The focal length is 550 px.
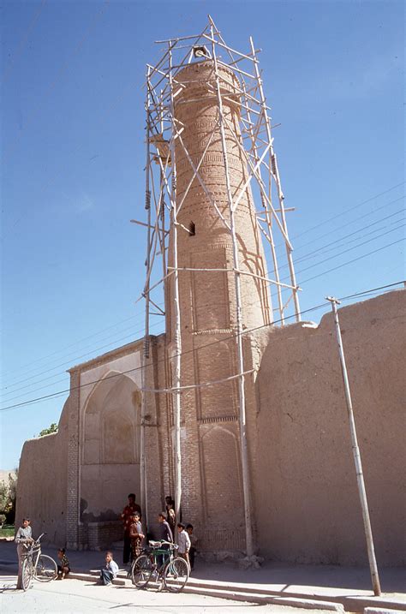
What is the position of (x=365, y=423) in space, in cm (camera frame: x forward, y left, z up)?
(1021, -303, -218)

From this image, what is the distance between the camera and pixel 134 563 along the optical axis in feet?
33.7

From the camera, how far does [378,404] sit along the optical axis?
10094 mm

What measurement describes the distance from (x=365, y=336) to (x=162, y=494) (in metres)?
6.30

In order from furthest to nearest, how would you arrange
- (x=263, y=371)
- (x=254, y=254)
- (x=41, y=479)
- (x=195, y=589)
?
(x=41, y=479) > (x=254, y=254) > (x=263, y=371) > (x=195, y=589)

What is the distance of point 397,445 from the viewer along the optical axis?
31.6 ft

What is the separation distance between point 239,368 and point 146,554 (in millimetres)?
4319

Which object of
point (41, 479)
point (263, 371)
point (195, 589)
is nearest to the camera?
point (195, 589)

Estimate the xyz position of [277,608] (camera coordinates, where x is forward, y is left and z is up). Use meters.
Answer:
(7.84, -1.08, -4.33)

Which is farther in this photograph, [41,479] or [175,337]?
[41,479]

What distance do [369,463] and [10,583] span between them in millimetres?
7624

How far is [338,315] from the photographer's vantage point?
11.2 metres

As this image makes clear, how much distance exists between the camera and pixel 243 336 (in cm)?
1292

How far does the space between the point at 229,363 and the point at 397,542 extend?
534 cm

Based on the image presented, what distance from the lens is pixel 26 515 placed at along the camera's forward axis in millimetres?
20328

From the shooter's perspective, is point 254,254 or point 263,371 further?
point 254,254

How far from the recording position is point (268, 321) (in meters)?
14.6

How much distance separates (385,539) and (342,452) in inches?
65.4

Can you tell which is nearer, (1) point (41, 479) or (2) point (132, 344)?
(2) point (132, 344)

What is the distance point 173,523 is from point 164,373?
3.78m

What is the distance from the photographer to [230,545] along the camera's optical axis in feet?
38.5

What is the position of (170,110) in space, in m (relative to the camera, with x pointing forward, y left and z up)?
(15.53, 0.94, 5.60)

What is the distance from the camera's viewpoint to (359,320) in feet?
35.6
